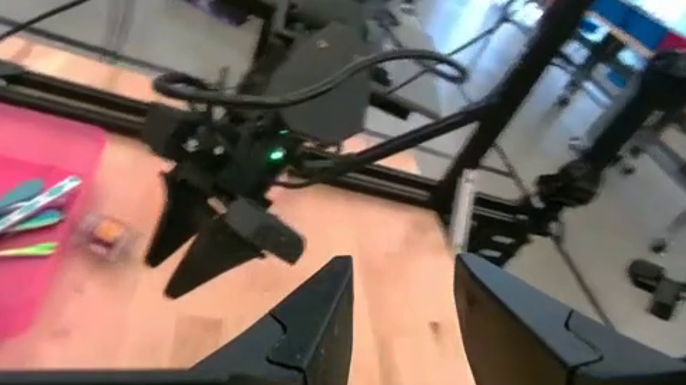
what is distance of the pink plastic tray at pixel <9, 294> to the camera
Roughly 43.9 cm

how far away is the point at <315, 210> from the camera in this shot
Roughly 71.5 cm

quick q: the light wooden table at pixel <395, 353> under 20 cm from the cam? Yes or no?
No

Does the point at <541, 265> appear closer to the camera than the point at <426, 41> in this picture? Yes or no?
No

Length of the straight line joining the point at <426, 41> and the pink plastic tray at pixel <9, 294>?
Roughly 129.3 cm

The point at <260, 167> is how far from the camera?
Roughly 35.2 cm

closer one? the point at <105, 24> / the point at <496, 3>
The point at <105, 24>

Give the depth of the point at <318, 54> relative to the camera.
Roughly 29.2 cm

